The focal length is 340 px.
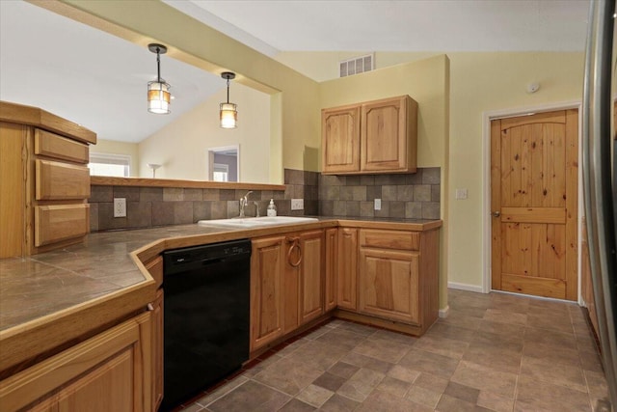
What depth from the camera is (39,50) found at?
13.3ft

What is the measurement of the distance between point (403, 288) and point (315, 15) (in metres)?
2.73

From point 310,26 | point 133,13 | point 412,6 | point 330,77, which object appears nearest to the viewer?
point 133,13

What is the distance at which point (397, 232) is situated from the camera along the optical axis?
2.63 metres

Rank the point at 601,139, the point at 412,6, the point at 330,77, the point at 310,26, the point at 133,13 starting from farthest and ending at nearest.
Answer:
the point at 330,77 → the point at 310,26 → the point at 412,6 → the point at 133,13 → the point at 601,139

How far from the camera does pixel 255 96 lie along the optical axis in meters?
5.43

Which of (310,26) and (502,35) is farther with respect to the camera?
(310,26)

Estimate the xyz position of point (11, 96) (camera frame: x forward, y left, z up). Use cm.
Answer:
(475, 419, 155)

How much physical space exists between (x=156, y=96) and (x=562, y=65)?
151 inches

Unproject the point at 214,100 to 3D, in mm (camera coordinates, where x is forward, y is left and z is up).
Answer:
(6059, 1690, 1890)

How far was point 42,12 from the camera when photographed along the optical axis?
11.4 feet

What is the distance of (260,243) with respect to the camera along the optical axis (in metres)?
2.16

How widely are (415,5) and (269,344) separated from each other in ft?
9.36

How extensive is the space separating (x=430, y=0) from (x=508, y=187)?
219 cm

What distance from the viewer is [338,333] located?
270 cm

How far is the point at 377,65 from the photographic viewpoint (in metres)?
4.21

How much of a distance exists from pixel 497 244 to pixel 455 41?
225cm

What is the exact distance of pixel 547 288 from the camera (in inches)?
141

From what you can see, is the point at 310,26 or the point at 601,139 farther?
the point at 310,26

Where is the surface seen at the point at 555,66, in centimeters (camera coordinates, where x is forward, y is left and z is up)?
(335, -246, 139)

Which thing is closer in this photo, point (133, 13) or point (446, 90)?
point (133, 13)

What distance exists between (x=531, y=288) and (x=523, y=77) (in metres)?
2.26

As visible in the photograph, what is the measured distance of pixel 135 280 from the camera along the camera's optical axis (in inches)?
32.7
